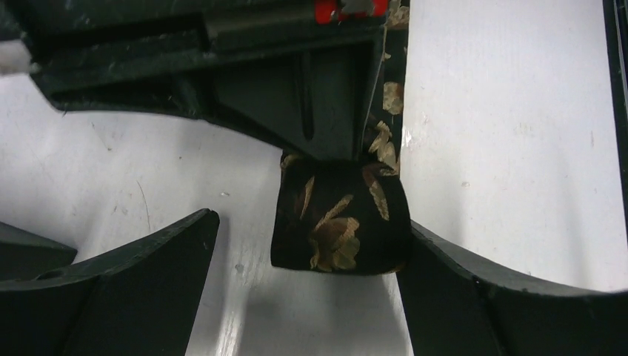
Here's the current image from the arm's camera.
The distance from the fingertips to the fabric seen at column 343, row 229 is 3.2 centimetres.
